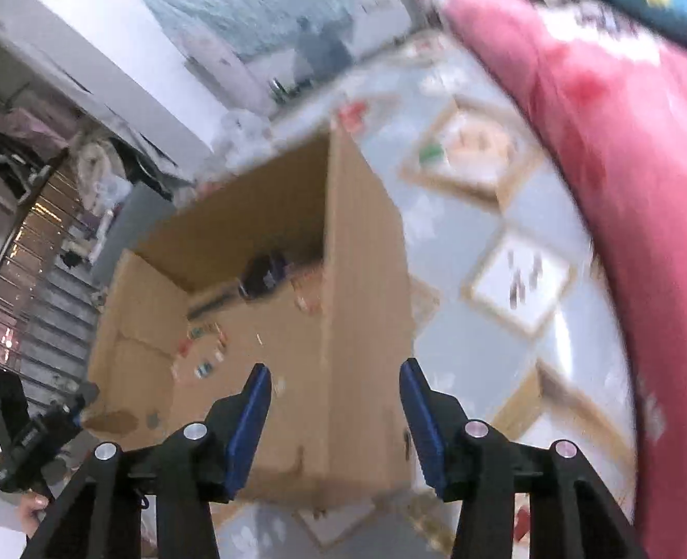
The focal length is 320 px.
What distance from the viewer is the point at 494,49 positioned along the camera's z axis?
0.318 metres

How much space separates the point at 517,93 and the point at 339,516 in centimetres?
46.4

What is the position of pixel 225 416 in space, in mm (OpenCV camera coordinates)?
(-34, 39, 81)

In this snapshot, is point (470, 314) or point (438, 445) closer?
point (438, 445)

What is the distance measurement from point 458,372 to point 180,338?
0.331 meters

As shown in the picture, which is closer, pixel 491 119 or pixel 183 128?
pixel 491 119

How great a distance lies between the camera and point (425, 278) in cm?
24.0

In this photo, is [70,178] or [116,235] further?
[70,178]

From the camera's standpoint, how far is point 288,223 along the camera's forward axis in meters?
0.291

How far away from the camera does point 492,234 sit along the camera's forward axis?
0.221 meters

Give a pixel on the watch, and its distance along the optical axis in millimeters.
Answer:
(263,274), 317 millimeters

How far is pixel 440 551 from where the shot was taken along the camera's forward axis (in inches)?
5.46

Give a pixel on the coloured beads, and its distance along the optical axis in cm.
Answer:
[204, 349], 33.3 cm

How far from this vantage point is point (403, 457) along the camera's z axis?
0.163 meters

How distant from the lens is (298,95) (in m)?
1.825

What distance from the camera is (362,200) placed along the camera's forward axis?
0.193m

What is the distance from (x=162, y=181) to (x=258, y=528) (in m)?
2.133

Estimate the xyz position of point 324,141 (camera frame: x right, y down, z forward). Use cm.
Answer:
(-1.3, -9.7, 21.1)

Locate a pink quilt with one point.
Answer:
(647,183)

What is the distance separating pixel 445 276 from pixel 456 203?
0.067m
